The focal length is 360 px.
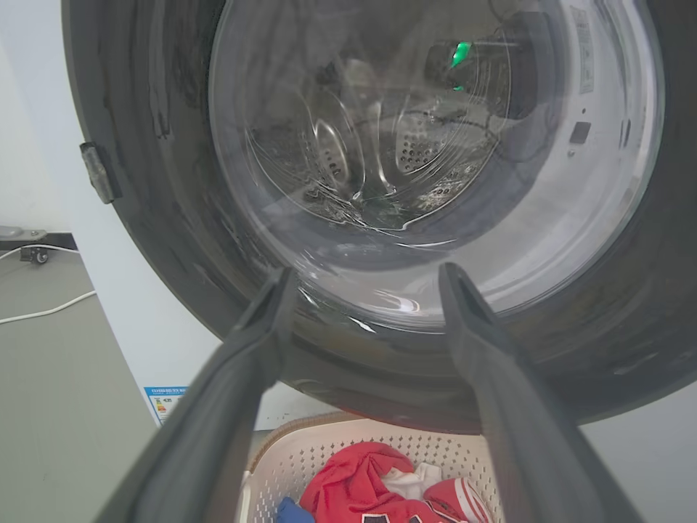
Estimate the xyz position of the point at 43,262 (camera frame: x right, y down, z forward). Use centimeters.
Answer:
(-78.7, 0.2, 96.9)

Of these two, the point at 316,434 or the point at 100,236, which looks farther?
the point at 316,434

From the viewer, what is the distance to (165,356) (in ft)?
1.47

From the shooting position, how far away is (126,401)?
24.89 inches

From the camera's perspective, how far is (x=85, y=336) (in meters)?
0.76

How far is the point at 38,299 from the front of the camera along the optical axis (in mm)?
854

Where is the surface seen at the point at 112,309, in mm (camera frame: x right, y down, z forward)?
(-254, 51, 407)

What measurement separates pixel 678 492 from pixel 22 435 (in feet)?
3.33

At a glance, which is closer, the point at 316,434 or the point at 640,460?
the point at 316,434

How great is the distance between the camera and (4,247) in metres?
0.98

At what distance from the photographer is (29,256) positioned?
3.164 feet

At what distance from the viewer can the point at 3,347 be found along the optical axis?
0.73 meters

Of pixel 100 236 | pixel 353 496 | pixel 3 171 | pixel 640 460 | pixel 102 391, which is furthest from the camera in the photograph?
pixel 3 171

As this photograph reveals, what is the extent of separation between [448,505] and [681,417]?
1.683 ft

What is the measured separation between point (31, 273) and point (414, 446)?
1006mm

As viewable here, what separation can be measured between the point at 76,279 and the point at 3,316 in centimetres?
15.5

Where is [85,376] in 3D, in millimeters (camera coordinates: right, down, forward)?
(-474, 208, 679)

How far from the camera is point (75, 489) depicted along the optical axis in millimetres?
516

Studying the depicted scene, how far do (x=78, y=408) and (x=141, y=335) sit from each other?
0.33 m

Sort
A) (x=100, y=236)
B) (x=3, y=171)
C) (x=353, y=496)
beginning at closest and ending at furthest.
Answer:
1. (x=100, y=236)
2. (x=353, y=496)
3. (x=3, y=171)

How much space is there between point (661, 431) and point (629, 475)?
0.14m

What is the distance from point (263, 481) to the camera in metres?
0.41

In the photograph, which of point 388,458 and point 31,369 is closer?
point 388,458
